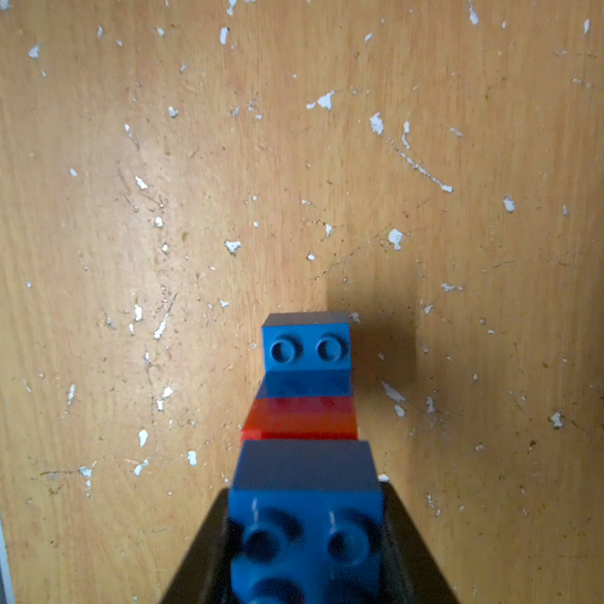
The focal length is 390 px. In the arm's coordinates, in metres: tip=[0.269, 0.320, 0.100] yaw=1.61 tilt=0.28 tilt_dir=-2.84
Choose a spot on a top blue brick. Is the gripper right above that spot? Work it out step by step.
Top blue brick: pixel (306, 339)
Spot straight below the gripper: (295, 508)
Error right in the picture ≈ 0.001 m
Error up in the picture ≈ 0.026 m
Picture right, in the arm's axes = (cos(yaw), sin(yaw)) = (cos(1.61), sin(1.61)) = (-0.039, 0.999)
Picture up, in the arm's axes = (-sin(yaw), cos(yaw)) = (-0.999, -0.039)
Move = error right × picture right + error up × picture up = 0.001 × (-0.039, 0.999) + 0.026 × (-0.999, -0.039) = (-0.026, 0.000) m
New position = tip + move = (0.269, 0.320) + (-0.026, 0.000) = (0.243, 0.320) m
Length of the move = √((-0.026)² + 0.000²) = 0.026 m
Lined up (within 0.02 m)? 0.026 ≥ 0.02, so no
